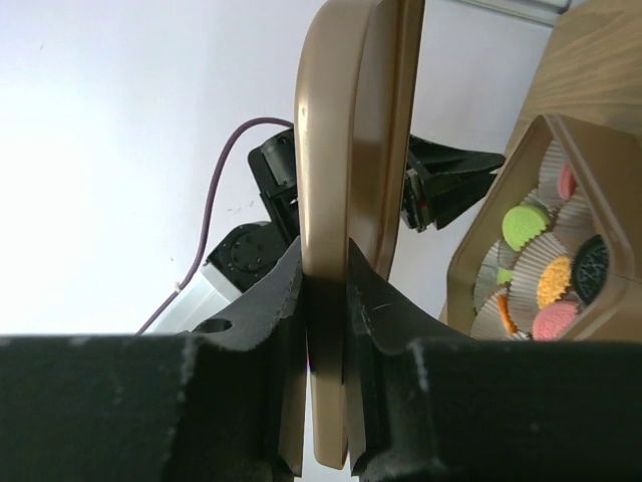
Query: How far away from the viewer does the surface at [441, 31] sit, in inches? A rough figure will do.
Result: 21 inches
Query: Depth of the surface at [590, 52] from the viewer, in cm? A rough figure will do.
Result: 39 centimeters
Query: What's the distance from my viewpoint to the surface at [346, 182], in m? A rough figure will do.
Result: 0.09 meters
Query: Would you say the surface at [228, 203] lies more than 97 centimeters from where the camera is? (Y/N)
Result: N
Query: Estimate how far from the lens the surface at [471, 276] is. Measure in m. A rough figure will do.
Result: 0.42 meters
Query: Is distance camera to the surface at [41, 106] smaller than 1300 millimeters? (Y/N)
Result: Y
